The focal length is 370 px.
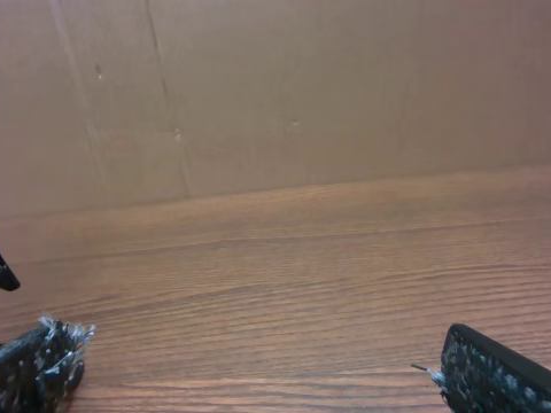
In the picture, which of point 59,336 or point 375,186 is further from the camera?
point 375,186

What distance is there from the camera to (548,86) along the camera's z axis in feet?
1.850

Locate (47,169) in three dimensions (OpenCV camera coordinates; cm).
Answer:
(-39.7, -6.5, 63.2)

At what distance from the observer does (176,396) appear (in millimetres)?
294

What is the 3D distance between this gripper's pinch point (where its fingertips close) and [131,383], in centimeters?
27.0

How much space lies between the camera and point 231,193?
2.112 ft

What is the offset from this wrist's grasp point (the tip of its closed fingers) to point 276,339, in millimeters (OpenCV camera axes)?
(4, 85, 242)

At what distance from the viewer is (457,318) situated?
0.335 m

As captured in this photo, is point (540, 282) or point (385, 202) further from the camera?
point (385, 202)

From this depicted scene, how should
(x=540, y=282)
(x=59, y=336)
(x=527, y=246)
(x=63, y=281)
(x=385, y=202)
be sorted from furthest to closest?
(x=385, y=202) > (x=63, y=281) > (x=527, y=246) > (x=540, y=282) > (x=59, y=336)

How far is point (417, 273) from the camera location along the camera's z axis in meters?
0.397

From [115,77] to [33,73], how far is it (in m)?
0.130

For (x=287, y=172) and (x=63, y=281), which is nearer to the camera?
(x=63, y=281)

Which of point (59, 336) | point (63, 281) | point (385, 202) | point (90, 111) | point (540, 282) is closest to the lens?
point (59, 336)

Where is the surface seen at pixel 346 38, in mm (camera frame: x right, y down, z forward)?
(102, -243, 539)

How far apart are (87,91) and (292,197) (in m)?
0.365

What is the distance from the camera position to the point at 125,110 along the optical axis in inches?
23.17

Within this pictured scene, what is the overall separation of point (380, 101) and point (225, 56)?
24.5 centimetres

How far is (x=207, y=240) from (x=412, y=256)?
0.862 feet

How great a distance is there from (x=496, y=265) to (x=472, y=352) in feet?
1.196

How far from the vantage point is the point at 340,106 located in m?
0.581

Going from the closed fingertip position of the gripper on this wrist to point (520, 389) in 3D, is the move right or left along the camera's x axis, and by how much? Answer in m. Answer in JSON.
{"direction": "right", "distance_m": 0.048}

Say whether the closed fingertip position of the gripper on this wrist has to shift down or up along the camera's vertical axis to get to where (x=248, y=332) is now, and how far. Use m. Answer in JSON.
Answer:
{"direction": "down", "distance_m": 0.083}

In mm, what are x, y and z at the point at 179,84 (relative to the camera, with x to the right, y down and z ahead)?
(-148, -189, 570)

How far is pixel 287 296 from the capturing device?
1.270 feet

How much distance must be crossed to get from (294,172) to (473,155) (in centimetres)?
29.1

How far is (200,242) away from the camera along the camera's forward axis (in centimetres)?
50.6
